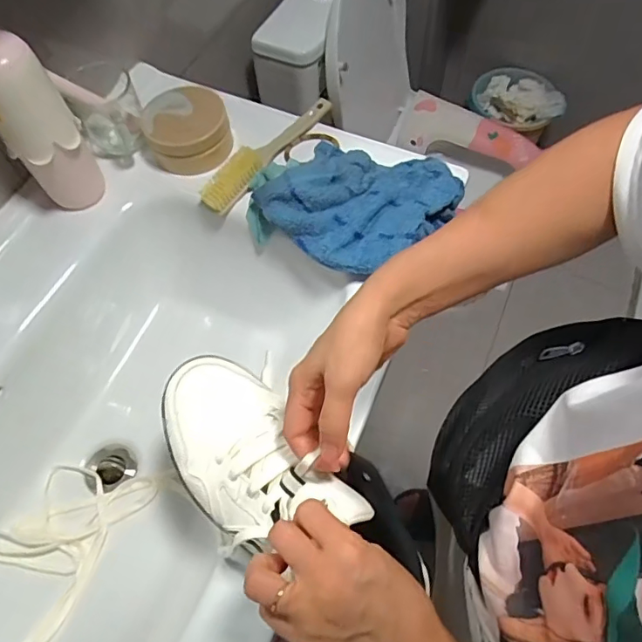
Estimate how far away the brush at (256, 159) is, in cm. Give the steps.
Edges: (210, 209), (322, 98)
Real size across the view ~ 20.4 cm
Size in the image = sqrt((322 - 210)**2 + (209 - 98)**2) = 158 px
Focal length ~ 510 px
Depth = focal length * real size / size in the image = 510 * 20.4 / 158 = 65.8 cm
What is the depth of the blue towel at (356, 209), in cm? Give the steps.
Edges: (252, 190), (451, 218)
Real size across the view ~ 23.7 cm
Size in the image = sqrt((451 - 252)**2 + (218 - 190)**2) = 201 px
Depth = focal length * real size / size in the image = 510 * 23.7 / 201 = 60.1 cm
